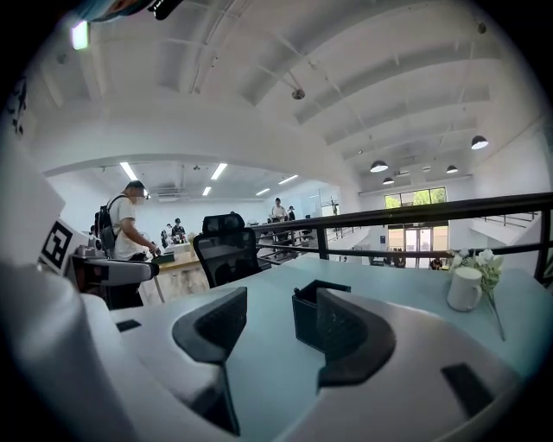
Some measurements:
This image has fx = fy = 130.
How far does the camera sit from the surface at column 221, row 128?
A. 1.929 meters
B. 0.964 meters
A
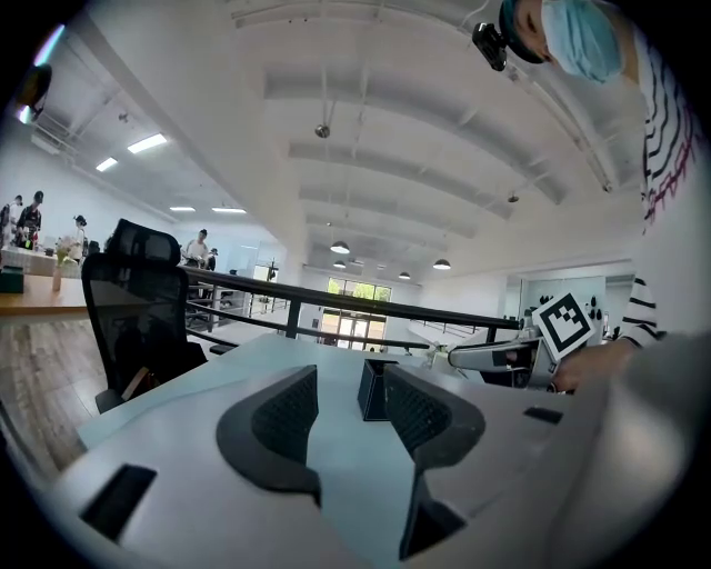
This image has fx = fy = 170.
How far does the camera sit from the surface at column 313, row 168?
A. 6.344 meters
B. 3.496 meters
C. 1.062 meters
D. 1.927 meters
B
